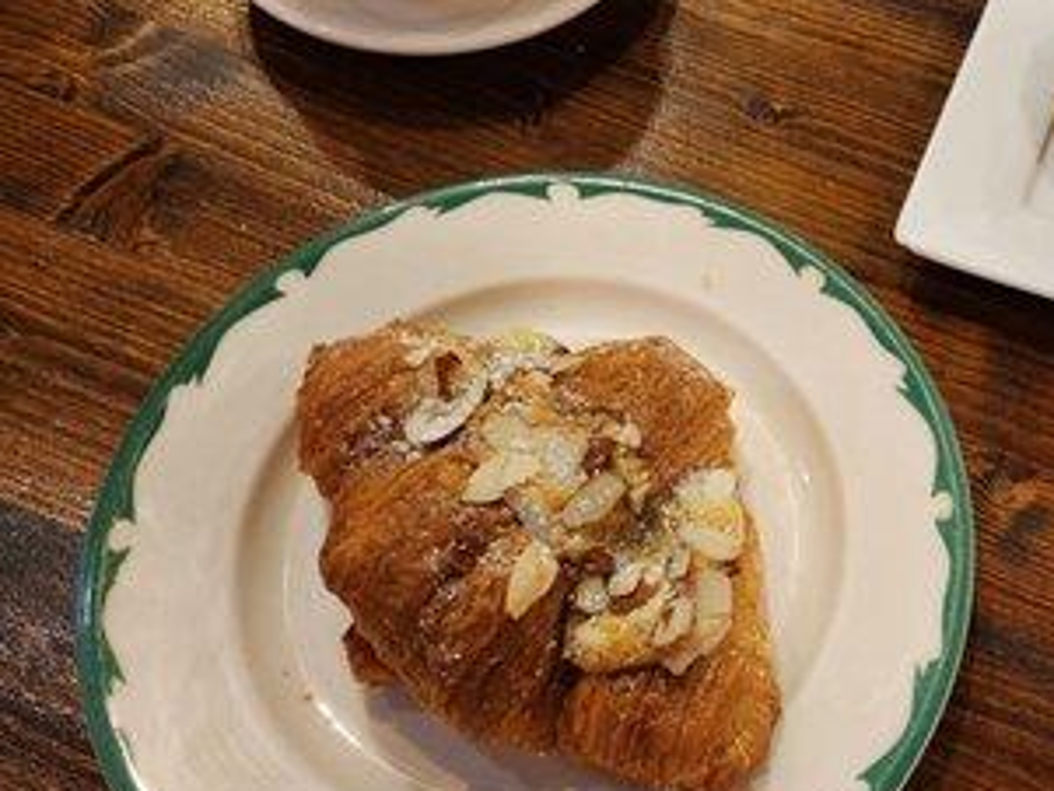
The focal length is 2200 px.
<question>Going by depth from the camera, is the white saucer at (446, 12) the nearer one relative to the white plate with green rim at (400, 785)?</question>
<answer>No</answer>
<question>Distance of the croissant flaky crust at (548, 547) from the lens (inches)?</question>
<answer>21.2 inches</answer>
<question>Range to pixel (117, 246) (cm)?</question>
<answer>64.7 centimeters</answer>
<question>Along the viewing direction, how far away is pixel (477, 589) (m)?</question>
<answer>0.531 meters</answer>
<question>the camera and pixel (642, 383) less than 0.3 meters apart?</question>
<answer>No</answer>
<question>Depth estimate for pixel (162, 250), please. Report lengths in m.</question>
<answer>0.647 meters</answer>
